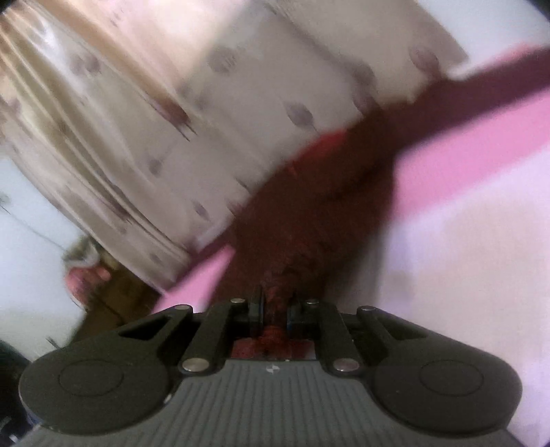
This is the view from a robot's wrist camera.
Query: closer to camera: pixel (433,401) or pixel (376,348)?
Result: pixel (433,401)
Query: How far is pixel (99,214) from pixel (462,375)? Don't use digits.
Result: one hundred forty-two centimetres
Query: How much depth separates pixel (187,220) from pixel (132,280)? Don't use digits.
Result: twenty-three centimetres
Query: Is pixel (462,375) or pixel (99,214) the nearer one?
Result: pixel (462,375)
